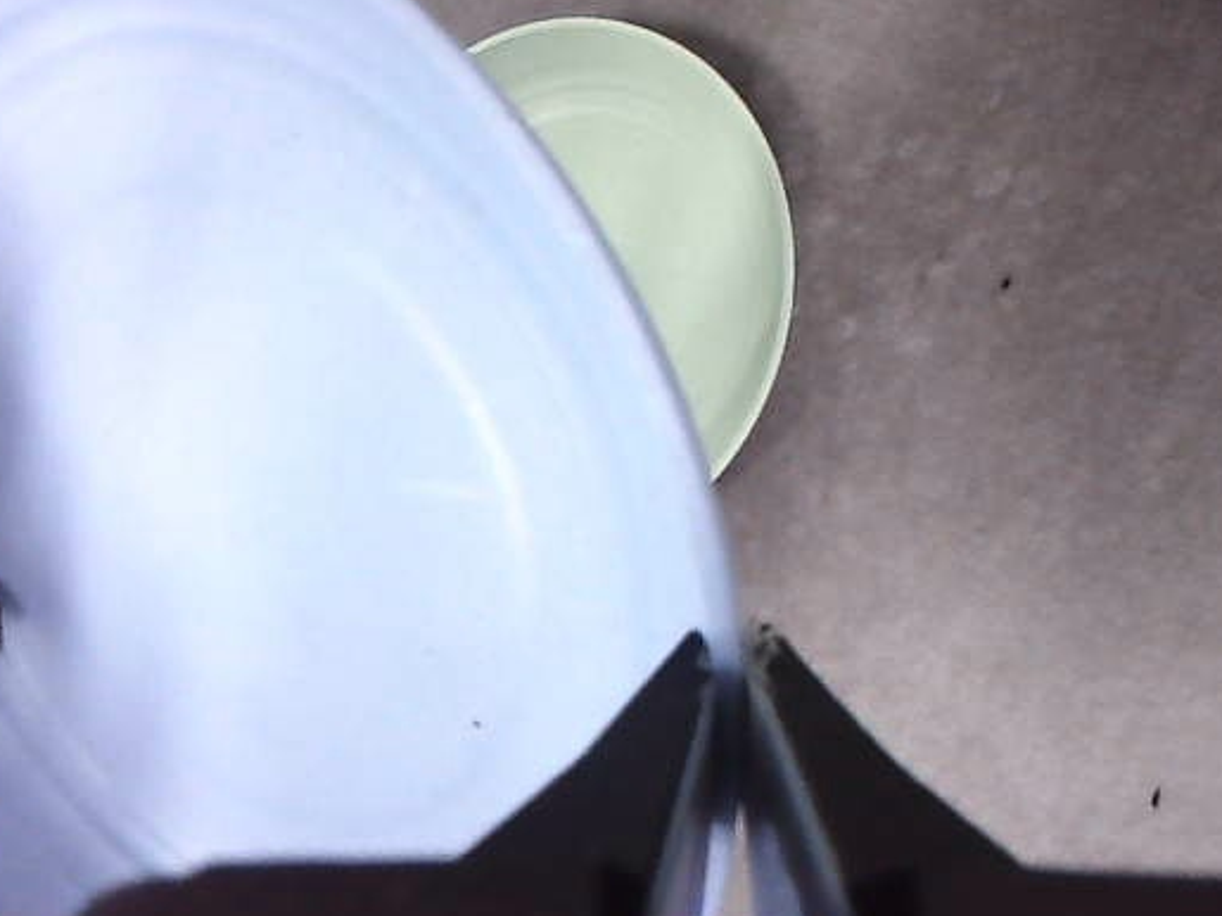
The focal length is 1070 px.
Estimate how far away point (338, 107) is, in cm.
14.2
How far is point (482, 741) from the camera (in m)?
0.164
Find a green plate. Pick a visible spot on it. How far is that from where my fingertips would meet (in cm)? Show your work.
Where the fingertips would meet: at (741, 658), depth ≈ 13.4 cm
Green plate: at (658, 145), depth ≈ 40.1 cm
Ahead = object depth - fingertip depth = 40.1 - 13.4 = 26.7 cm
Right of the fingertips ≈ -3.1 cm
Down from the fingertips ≈ -14.1 cm
Total distance = sqrt(ahead^2 + right^2 + down^2) = sqrt(26.7^2 + (-3.1)^2 + (-14.1)^2) = 30.4 cm
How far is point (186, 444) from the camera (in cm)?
16.9
